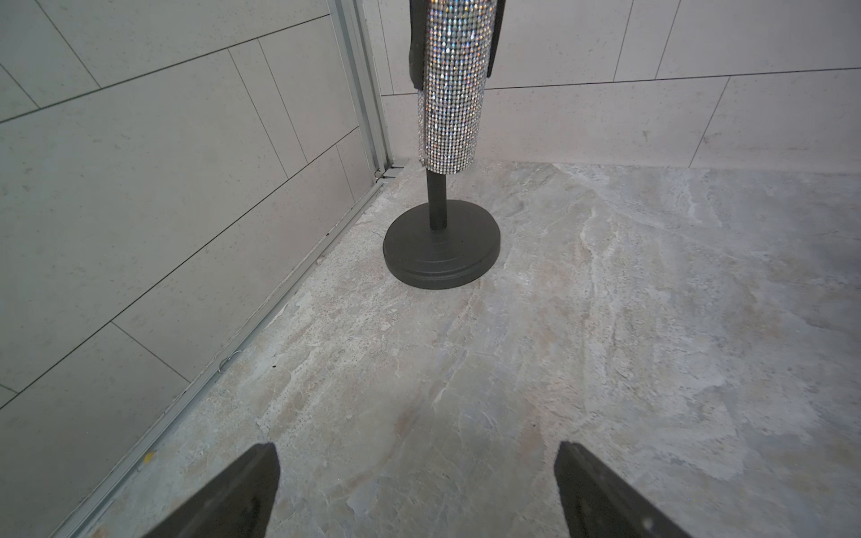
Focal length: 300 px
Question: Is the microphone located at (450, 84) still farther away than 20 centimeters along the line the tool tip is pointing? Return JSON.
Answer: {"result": false}

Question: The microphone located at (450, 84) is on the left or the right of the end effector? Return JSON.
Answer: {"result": "right"}

